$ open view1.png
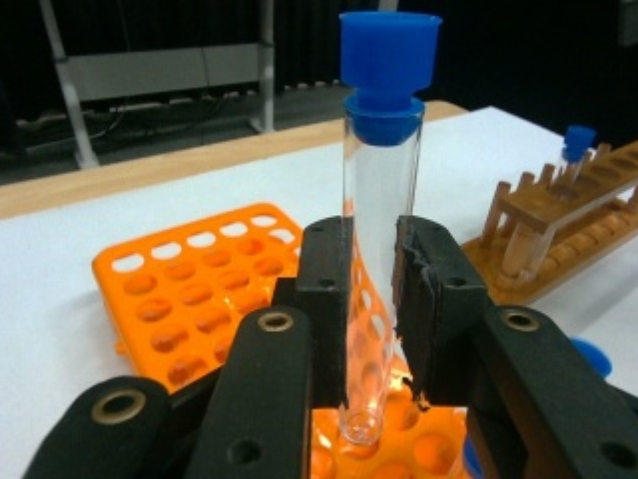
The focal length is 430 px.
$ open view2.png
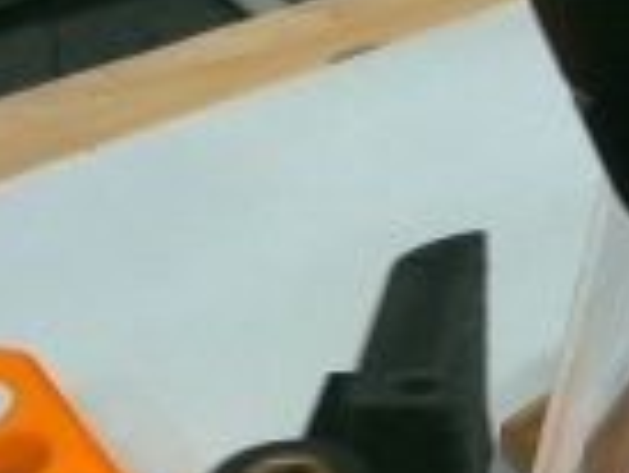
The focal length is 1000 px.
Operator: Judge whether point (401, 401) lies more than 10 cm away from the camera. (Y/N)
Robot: N.
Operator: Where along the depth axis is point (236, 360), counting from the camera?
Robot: Point (236, 360) lies at roughly 32.9 cm from the camera.
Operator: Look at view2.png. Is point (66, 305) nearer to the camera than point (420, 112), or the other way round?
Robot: Of the two, point (420, 112) and point (66, 305), the one nearest the camera is point (66, 305).
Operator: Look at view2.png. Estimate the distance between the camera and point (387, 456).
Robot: The distance from the camera to point (387, 456) comes out to 7.7 cm.
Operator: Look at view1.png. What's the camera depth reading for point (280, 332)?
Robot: Point (280, 332) sits 6.9 cm from the camera.
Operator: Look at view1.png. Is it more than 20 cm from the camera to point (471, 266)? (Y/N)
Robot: N.
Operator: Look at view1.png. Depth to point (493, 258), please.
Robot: Point (493, 258) sits 33.2 cm from the camera.
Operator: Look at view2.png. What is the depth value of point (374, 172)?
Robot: Measured from the camera, point (374, 172) is 40.6 cm away.
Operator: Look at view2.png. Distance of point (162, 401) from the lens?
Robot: The camera sees point (162, 401) at a depth of 32.0 cm.
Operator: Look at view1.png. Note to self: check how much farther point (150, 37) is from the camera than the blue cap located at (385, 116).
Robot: The depth of point (150, 37) minus the depth of the blue cap located at (385, 116) comes out to 176.8 cm.
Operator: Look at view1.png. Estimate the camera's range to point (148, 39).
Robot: The camera is separated from point (148, 39) by 182.4 cm.
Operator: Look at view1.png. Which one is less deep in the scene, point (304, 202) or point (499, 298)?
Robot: Checking point (304, 202) against point (499, 298), the one with less depth is point (499, 298).
